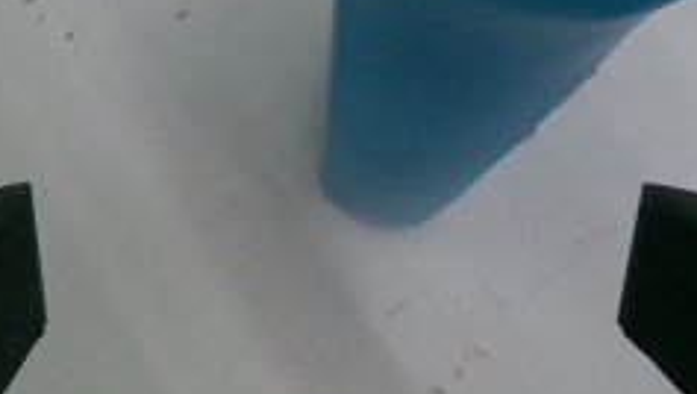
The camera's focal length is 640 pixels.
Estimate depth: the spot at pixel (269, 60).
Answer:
8.7in
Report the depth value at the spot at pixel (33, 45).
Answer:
8.5in
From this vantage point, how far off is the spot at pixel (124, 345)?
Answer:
8.0in
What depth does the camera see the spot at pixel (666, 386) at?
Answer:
8.4in
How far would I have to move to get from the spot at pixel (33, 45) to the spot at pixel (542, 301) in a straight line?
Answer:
7.7in
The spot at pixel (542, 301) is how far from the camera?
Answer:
8.4in
